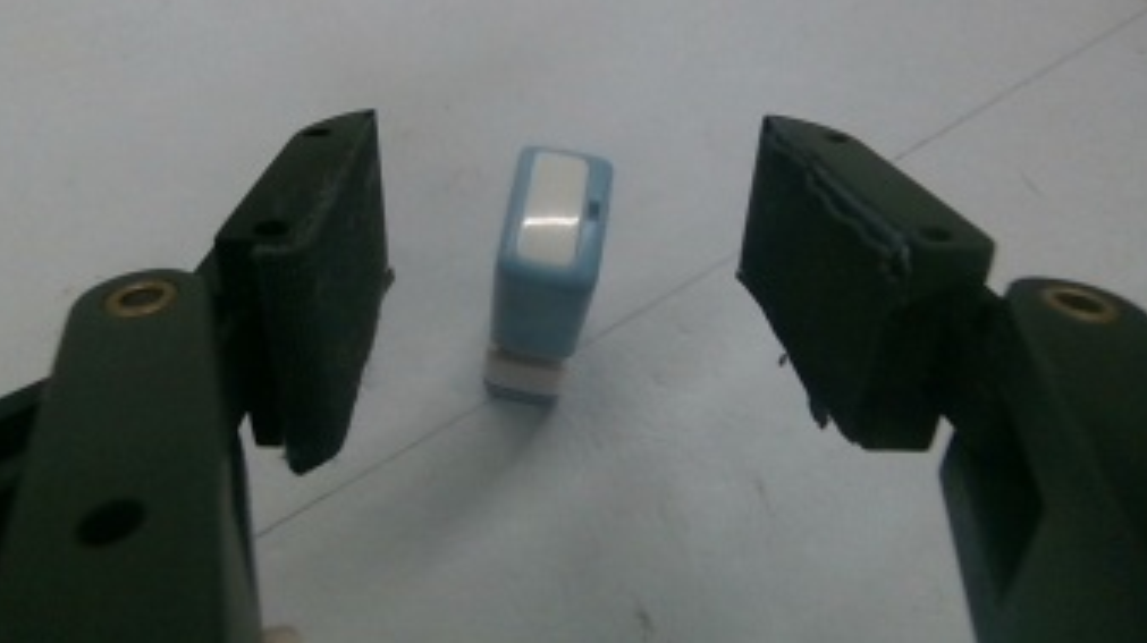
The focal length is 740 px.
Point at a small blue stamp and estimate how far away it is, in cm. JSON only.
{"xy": [553, 273], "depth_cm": 10.1}
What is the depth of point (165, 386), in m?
0.064
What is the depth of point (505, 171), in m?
0.174
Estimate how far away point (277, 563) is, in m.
0.136
